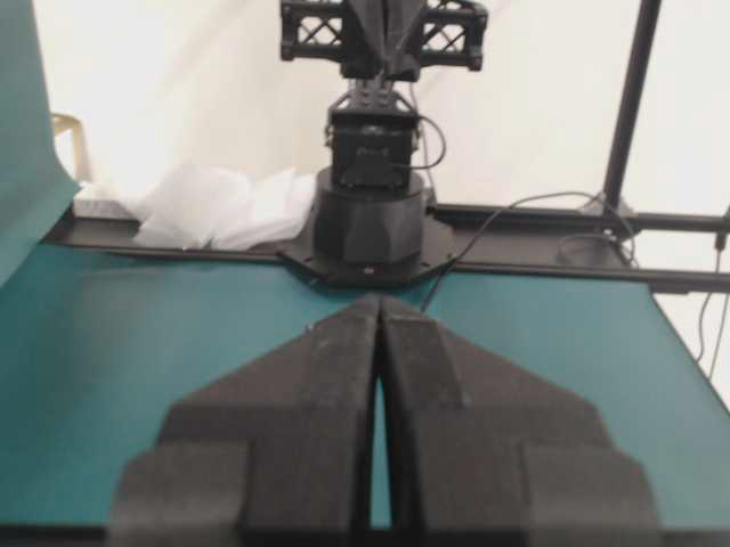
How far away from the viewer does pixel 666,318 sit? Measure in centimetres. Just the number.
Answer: 68.7
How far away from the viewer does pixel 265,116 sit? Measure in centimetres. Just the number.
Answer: 122.9
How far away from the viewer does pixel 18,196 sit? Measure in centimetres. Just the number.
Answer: 74.5
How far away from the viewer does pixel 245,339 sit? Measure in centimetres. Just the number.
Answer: 64.4
